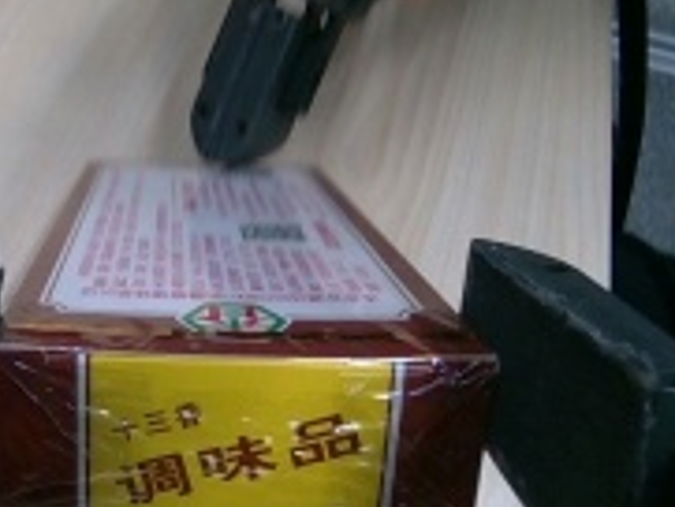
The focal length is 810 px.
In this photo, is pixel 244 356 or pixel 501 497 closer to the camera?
pixel 244 356

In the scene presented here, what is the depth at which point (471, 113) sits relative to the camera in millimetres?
265

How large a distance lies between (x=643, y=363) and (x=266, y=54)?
13.5 centimetres

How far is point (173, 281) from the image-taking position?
98 mm

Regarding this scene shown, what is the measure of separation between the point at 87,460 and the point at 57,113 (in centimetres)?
17.1

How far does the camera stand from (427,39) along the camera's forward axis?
0.28m

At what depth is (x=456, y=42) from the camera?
285 mm

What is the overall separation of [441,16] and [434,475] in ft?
0.76

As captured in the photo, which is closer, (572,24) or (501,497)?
(501,497)

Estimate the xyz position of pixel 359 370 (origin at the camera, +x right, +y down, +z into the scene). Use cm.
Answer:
(0.2, 1.2, 8.2)

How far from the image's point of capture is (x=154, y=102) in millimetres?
238

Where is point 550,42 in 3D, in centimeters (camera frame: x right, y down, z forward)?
(7.0, -7.1, 29.5)

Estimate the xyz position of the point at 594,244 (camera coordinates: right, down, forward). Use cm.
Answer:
(6.9, -0.3, 24.6)

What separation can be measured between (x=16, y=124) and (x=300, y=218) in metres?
0.11

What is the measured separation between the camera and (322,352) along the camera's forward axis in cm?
8.2

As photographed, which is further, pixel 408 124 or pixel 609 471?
pixel 408 124

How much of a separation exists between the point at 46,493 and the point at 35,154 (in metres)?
0.16

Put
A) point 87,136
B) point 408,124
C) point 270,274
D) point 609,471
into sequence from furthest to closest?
1. point 408,124
2. point 87,136
3. point 270,274
4. point 609,471

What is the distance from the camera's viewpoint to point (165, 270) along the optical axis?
0.335ft

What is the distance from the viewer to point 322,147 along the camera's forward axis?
24.4 centimetres

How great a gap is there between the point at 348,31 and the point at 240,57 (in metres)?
0.09

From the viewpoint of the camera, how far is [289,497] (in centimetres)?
8.3

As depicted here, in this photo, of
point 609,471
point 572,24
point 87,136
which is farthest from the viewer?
point 572,24
